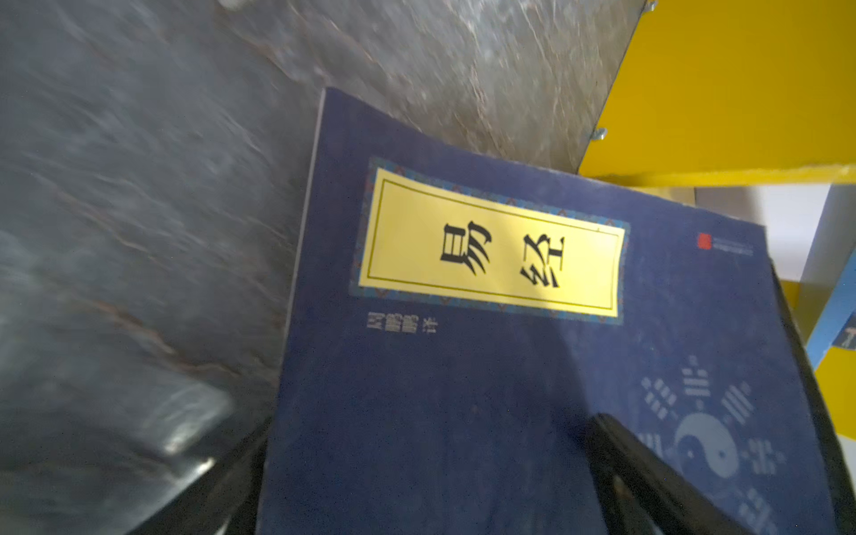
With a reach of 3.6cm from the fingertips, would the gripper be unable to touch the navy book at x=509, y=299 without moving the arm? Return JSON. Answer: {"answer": true}
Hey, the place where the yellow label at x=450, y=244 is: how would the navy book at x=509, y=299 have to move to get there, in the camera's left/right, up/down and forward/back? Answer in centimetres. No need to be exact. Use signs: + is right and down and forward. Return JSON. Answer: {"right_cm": -2, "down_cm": -2, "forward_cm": 0}
